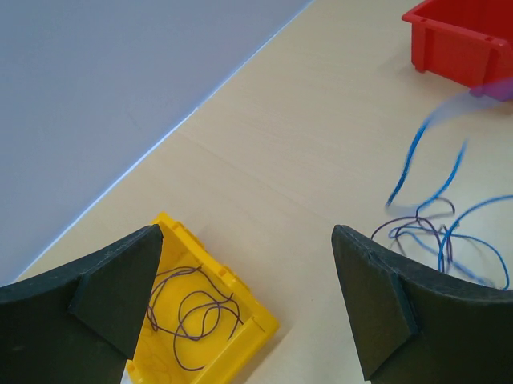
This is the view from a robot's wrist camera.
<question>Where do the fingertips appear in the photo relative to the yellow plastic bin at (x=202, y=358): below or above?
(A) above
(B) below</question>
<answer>(A)</answer>
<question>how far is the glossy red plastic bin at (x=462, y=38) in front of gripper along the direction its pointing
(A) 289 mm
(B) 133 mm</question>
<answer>(A)</answer>
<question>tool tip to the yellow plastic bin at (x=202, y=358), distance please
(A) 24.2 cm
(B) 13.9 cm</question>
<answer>(A)</answer>
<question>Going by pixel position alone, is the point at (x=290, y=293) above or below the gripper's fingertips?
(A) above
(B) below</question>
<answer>(B)</answer>
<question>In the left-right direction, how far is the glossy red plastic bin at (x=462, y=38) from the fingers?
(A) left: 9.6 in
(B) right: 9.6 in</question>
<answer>(B)</answer>
